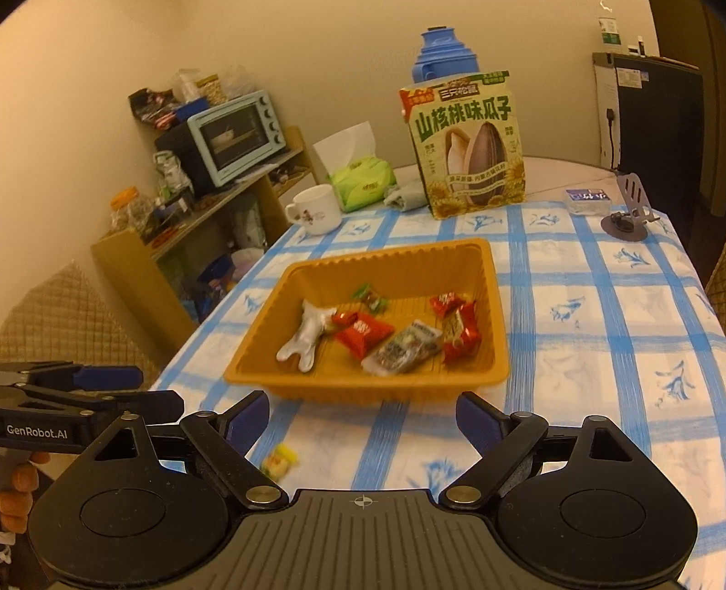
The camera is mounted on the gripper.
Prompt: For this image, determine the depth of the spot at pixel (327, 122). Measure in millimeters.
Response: The camera is 1317 mm from the spot at pixel (327, 122).

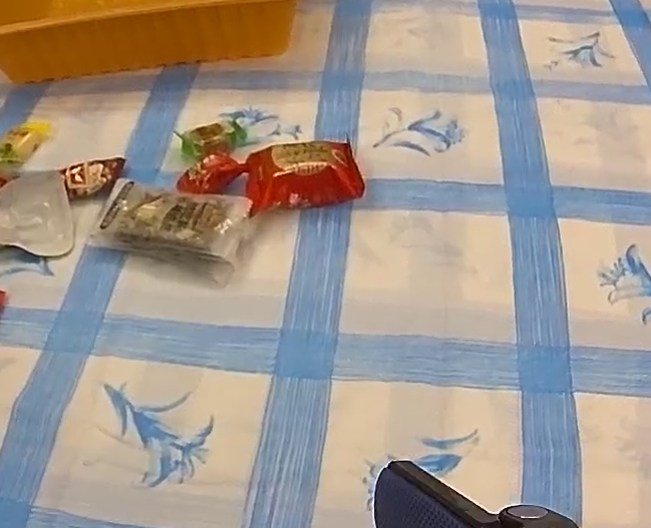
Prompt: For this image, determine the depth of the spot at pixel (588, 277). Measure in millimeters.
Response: The camera is 384 mm from the spot at pixel (588, 277).

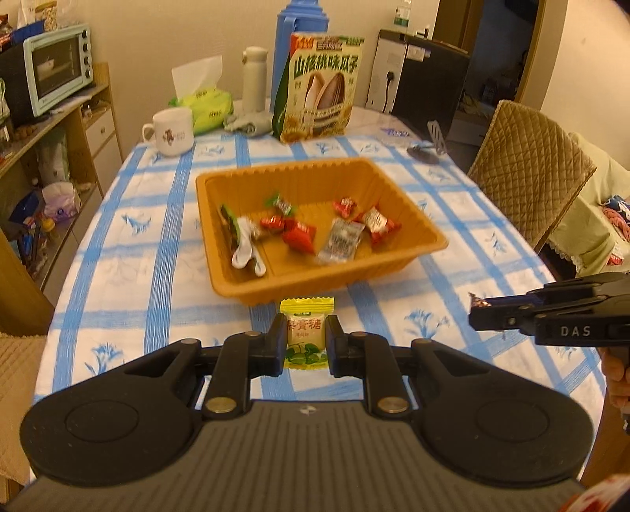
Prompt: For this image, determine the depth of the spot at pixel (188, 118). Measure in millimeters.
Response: The camera is 508 mm from the spot at pixel (188, 118).

